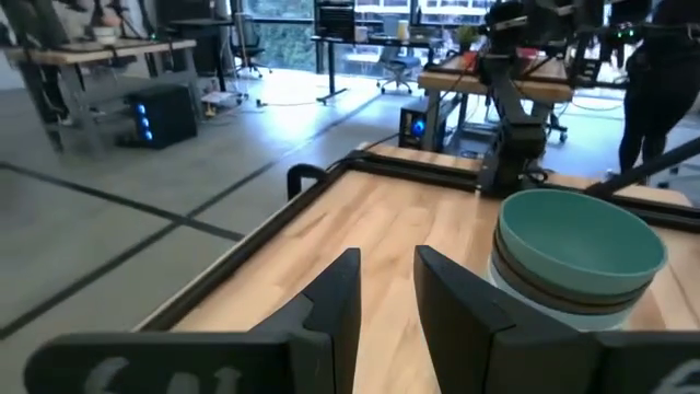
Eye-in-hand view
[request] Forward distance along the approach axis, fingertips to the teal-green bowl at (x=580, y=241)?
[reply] about 27.6 cm
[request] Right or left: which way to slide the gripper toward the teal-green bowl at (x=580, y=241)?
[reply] right
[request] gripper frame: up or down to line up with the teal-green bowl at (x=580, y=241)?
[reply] down
